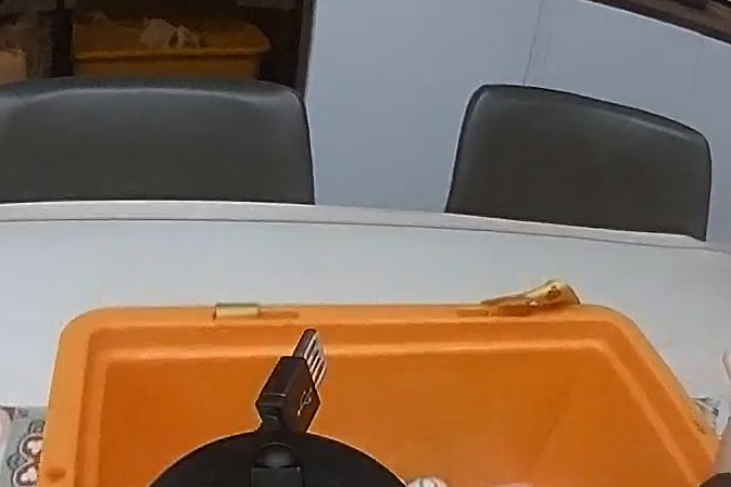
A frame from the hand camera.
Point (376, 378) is 5 in above the table.
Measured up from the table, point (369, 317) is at 6 in.
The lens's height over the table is 13 in.
